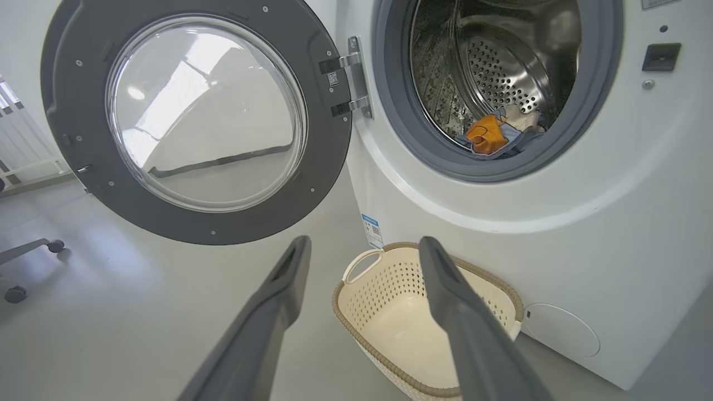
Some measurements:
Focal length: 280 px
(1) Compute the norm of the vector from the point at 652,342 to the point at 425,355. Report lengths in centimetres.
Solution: Estimated: 30.1 cm.
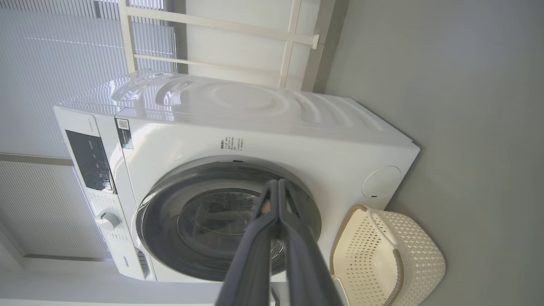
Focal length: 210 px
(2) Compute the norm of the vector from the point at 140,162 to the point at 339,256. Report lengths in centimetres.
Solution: Estimated: 57.7 cm.
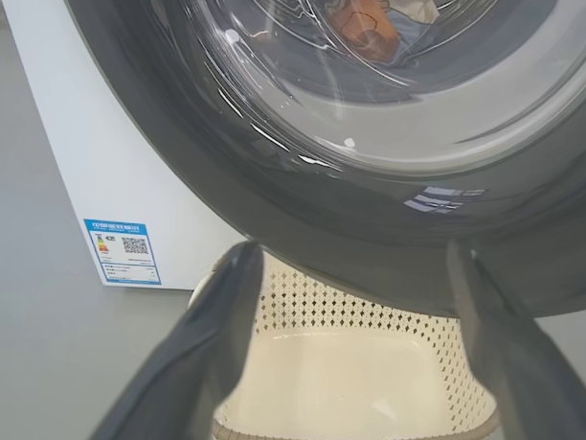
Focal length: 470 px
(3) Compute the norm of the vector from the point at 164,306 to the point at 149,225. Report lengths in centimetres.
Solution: Estimated: 12.7 cm.
